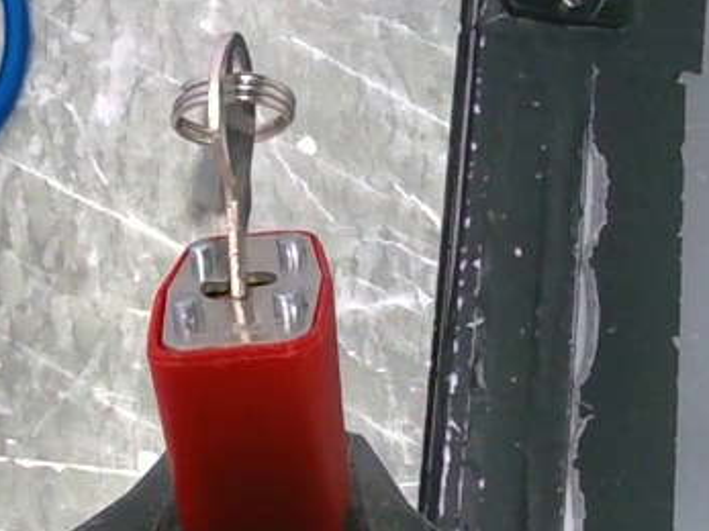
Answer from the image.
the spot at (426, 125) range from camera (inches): 18.4
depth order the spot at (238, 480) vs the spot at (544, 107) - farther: spot at (544, 107)
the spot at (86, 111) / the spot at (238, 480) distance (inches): 15.1
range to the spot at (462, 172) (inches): 18.2
